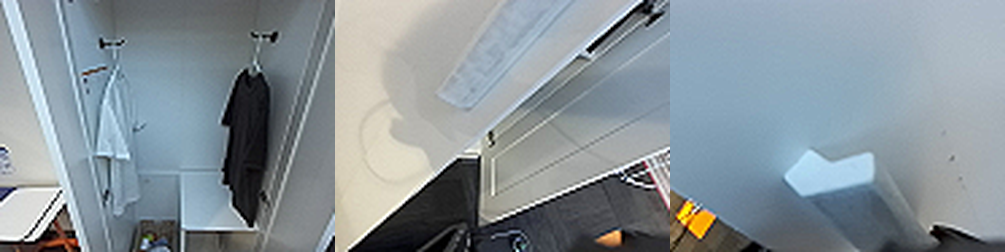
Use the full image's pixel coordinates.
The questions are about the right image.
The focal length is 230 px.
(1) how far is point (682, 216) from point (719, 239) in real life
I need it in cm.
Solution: 61.3
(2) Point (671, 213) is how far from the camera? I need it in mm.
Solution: 1987
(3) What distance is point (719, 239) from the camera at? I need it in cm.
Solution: 155.6
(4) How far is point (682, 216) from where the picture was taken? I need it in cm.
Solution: 188.9
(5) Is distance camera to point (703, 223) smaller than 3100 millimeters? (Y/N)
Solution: Y
